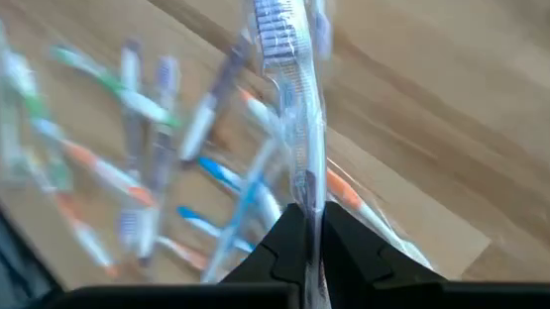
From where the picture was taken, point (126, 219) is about 11 inches away.
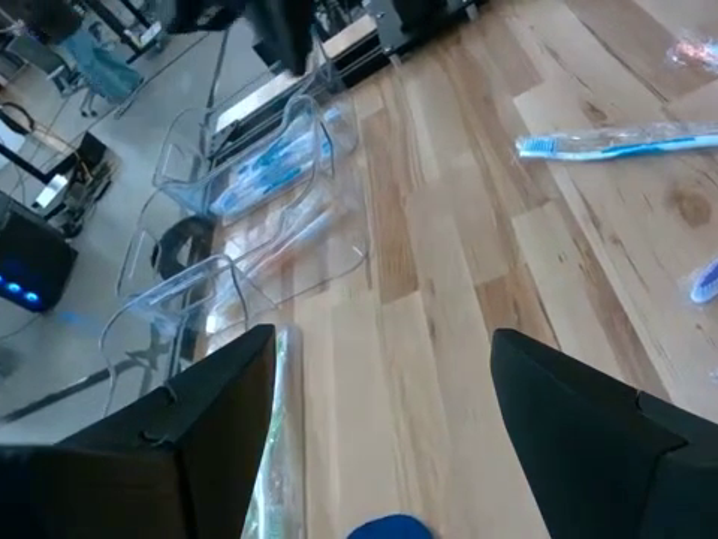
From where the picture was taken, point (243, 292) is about 20 inches away.
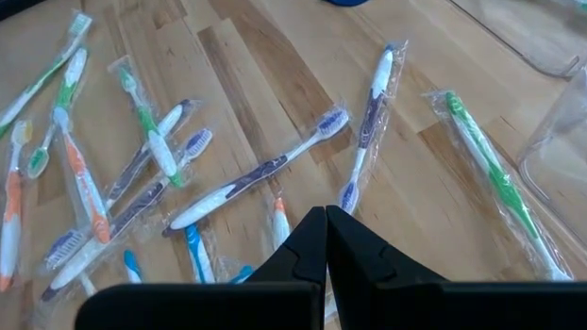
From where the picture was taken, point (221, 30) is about 14 inches away.
